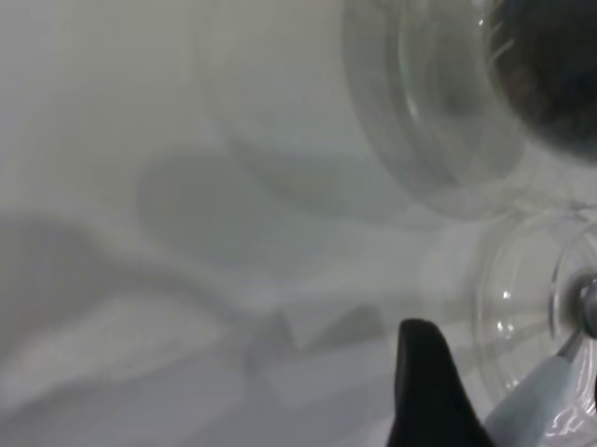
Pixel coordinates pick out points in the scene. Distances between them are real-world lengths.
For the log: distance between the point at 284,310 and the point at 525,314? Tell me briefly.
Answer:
I'd say 106 mm.
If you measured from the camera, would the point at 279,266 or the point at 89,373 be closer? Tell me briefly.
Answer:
Looks like the point at 89,373.
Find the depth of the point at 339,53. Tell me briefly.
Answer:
It's roughly 184 mm from the lens.
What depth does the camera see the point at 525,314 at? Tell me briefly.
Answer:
I'd say 217 mm.
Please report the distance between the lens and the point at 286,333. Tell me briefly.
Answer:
Estimated at 160 mm.
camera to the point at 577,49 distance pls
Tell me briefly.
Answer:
146 mm or so.
